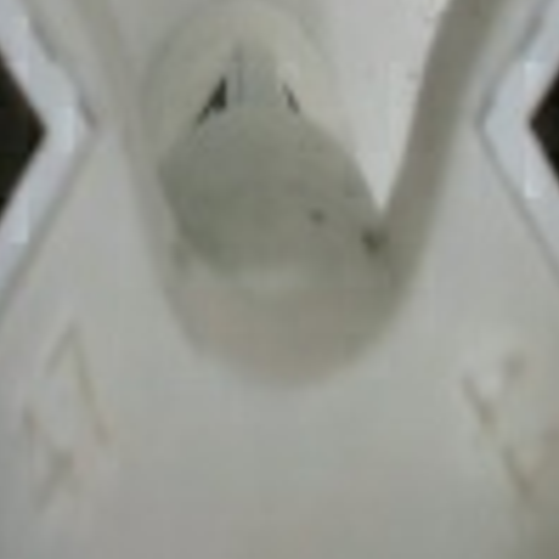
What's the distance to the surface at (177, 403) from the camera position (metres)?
about 0.067 m
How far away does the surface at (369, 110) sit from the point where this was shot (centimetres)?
about 17.7 cm
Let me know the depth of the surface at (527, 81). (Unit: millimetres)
about 63 mm
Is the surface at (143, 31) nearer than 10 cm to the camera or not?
no
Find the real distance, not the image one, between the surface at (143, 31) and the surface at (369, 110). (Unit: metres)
about 0.045 m
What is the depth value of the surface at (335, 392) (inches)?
about 2.7 in
